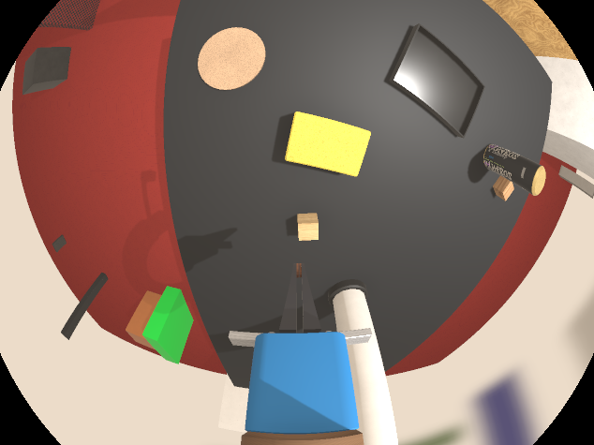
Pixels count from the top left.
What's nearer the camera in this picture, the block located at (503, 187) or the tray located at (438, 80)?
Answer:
The tray.
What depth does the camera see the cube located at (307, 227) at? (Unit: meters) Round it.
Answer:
0.30 metres.
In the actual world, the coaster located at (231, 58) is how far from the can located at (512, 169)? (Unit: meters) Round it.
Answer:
0.47 metres.
